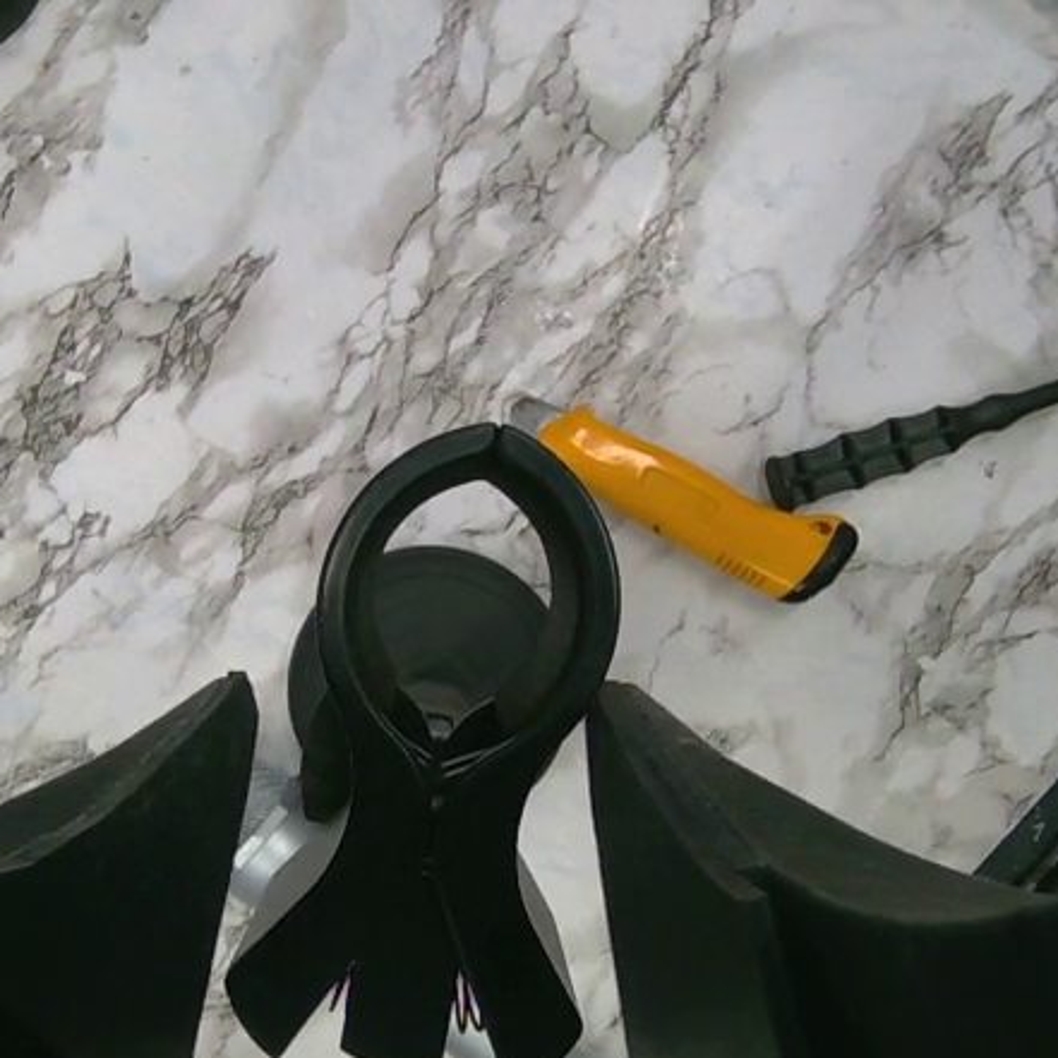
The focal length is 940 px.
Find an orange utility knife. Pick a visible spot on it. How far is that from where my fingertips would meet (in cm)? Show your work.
Where the fingertips would meet: pixel (426, 706), depth ≈ 14.9 cm
Orange utility knife: pixel (783, 552), depth ≈ 35.3 cm
Ahead = object depth − fingertip depth = 35.3 − 14.9 = 20.4 cm
Right of the fingertips ≈ 12.5 cm
Down from the fingertips ≈ -3.2 cm
Straight-line distance = √(ahead² + right² + down²) = √(20.4² + 12.5² + (-3.2)²) = 24.1 cm
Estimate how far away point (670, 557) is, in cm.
37.6
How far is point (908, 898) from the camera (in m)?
0.07
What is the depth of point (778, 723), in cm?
37.7
